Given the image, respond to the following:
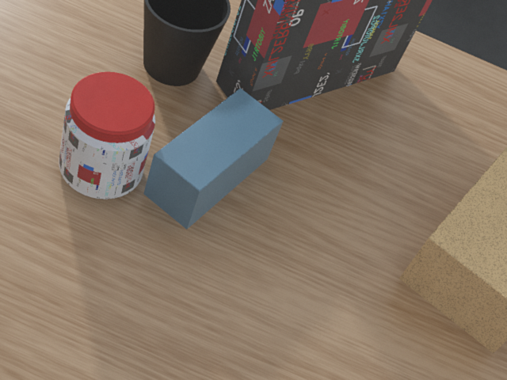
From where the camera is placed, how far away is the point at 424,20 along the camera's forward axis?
2126 millimetres

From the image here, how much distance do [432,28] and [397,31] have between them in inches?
48.19

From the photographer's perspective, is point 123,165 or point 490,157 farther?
point 490,157

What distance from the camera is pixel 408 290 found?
833 mm

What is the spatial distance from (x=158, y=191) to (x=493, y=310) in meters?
0.317

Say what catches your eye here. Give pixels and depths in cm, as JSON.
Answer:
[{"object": "cup", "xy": [177, 45], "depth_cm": 85.7}]

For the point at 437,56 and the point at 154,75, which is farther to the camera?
the point at 437,56

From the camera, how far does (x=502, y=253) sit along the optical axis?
79.4 cm

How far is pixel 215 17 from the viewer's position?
35.36 inches

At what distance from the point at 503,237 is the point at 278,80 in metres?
0.267

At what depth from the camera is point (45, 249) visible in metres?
0.762

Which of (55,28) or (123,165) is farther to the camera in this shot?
(55,28)

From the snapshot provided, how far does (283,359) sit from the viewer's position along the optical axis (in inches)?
29.75

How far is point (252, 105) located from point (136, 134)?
0.139 m

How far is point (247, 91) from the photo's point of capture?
0.886 metres

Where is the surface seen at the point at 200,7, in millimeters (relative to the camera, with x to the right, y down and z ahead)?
(-54, -188, 909)

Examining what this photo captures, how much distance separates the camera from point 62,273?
0.752 metres

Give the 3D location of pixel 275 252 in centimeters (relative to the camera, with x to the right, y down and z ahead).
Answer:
(2.0, 5.8, 82.0)
